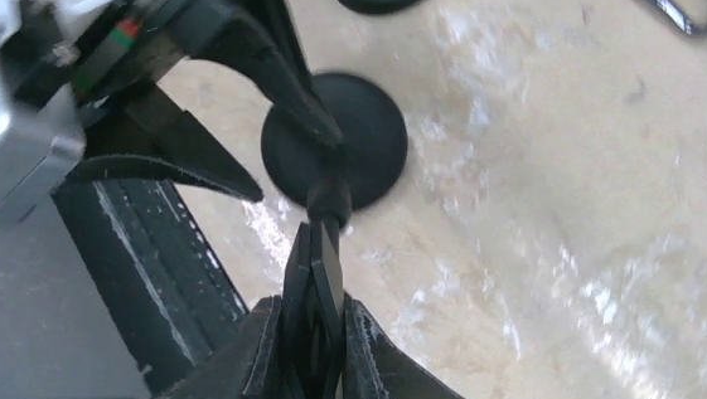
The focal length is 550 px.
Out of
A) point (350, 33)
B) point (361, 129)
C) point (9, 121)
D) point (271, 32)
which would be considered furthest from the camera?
point (350, 33)

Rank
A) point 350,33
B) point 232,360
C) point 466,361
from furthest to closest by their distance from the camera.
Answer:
point 350,33
point 466,361
point 232,360

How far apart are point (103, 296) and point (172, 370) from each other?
0.096 m

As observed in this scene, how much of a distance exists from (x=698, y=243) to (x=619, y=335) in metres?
0.081

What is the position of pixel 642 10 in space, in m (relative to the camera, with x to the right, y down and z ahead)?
(0.208, -0.136, 0.419)

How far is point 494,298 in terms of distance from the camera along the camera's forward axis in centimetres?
40.6

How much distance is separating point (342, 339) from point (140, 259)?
0.402 m

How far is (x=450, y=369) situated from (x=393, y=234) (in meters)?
0.111

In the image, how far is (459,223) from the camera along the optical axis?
422 millimetres

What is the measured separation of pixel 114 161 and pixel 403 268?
25.8cm

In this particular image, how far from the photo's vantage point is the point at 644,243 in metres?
0.390

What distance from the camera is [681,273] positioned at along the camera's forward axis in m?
0.381

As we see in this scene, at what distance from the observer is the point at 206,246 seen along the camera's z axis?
46.5cm

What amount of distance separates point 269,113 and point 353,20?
106mm

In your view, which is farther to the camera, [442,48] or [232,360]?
[442,48]

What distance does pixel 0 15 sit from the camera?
132mm

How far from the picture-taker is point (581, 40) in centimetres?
42.6

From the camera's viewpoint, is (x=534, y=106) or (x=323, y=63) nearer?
(x=534, y=106)

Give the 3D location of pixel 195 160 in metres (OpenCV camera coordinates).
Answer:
(-0.076, -0.019, 0.262)

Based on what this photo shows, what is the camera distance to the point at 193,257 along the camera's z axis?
18.34 inches

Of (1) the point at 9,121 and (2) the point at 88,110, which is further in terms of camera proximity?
(2) the point at 88,110

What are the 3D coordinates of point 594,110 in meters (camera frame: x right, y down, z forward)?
(0.174, -0.064, 0.415)

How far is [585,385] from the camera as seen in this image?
14.99 inches
